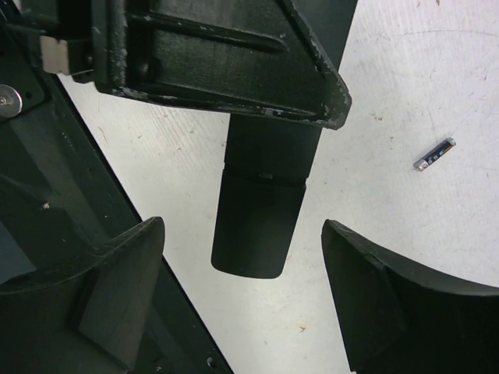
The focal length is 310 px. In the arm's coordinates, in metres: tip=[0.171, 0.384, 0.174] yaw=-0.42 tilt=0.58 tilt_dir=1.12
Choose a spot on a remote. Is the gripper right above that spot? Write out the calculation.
Remote: pixel (261, 210)
Spot straight below the gripper: (241, 224)
Error right in the image ≈ 0.009 m
Error up in the image ≈ 0.011 m
Image right, in the arm's axes = (cos(yaw), sin(yaw)) = (cos(-0.42), sin(-0.42)) = (0.913, -0.408)
Image up, in the arm's axes = (-sin(yaw), cos(yaw)) = (0.408, 0.913)
Move = error right · image right + error up · image up = 0.009 · (0.913, -0.408) + 0.011 · (0.408, 0.913) = (0.013, 0.006) m
New position = tip + move = (0.171, 0.384) + (0.013, 0.006) = (0.184, 0.390) m
Length of the move = √(0.013² + 0.006²) = 0.014 m
Lined up (within 0.02 m)? 0.014 < 0.02, so yes
